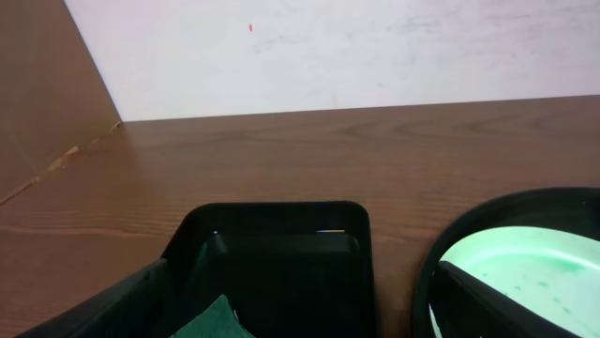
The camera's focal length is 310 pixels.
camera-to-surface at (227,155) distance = 50.8 cm.
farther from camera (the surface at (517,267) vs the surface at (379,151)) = The surface at (379,151).
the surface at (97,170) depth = 52.0 cm.
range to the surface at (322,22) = 53.8 cm.
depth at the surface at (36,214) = 42.9 cm.
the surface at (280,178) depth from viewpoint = 42.9 cm.
